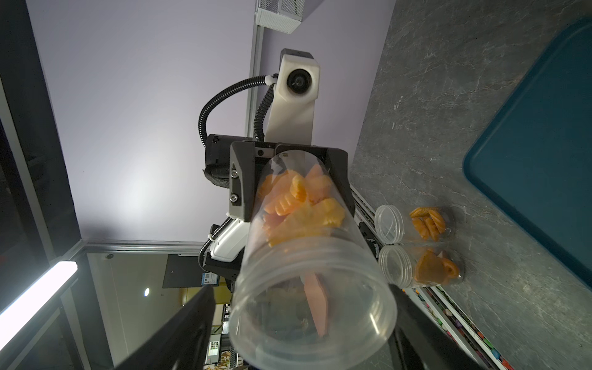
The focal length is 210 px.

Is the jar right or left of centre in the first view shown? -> right
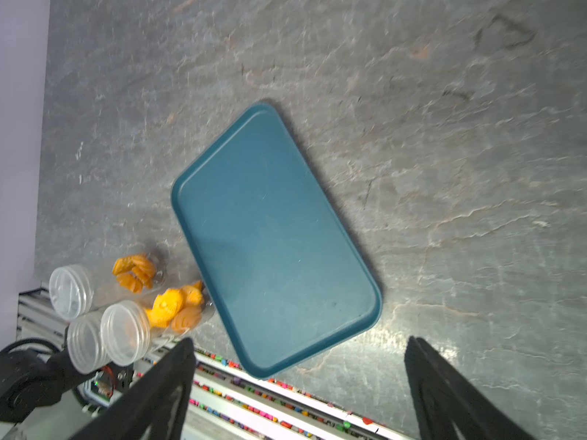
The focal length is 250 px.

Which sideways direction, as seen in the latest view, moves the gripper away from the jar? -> right
